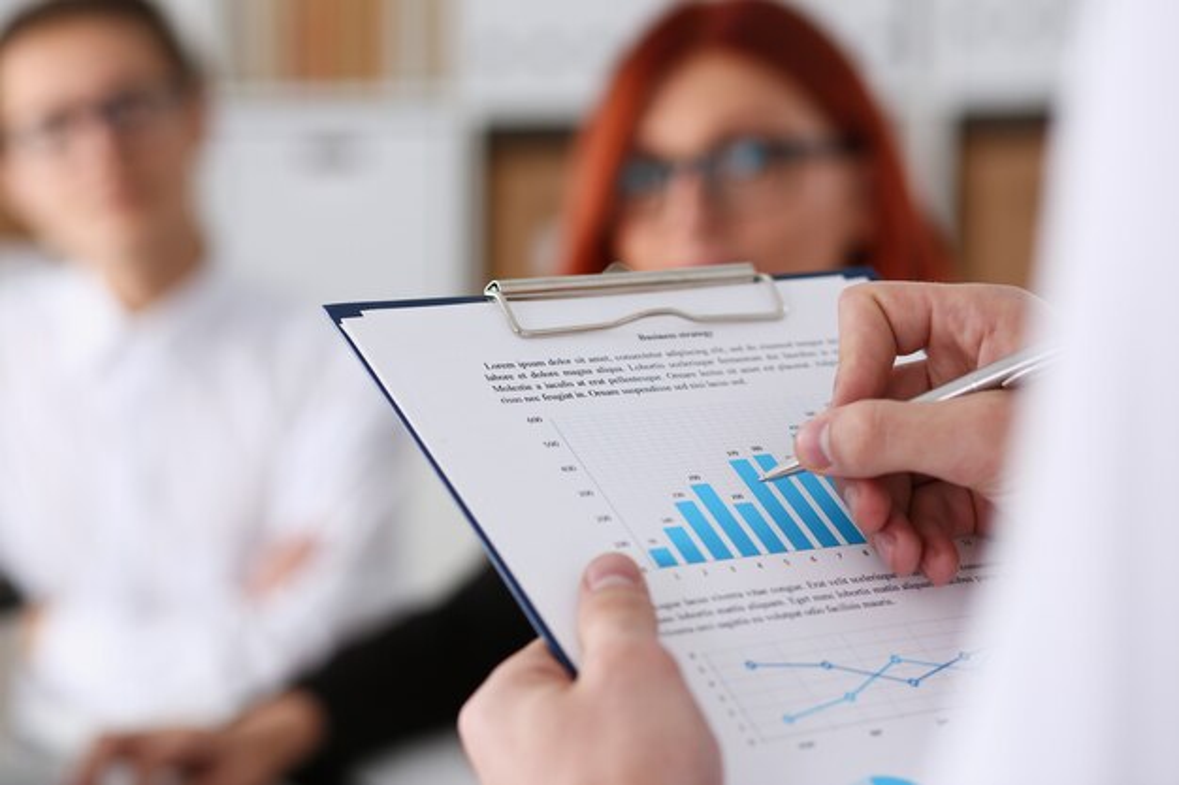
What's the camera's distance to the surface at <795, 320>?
That's 32.3 in.

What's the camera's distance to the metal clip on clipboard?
That's 31.5 in.

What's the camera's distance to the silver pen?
That's 29.3 in.

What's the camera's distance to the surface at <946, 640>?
That's 28.9 in.

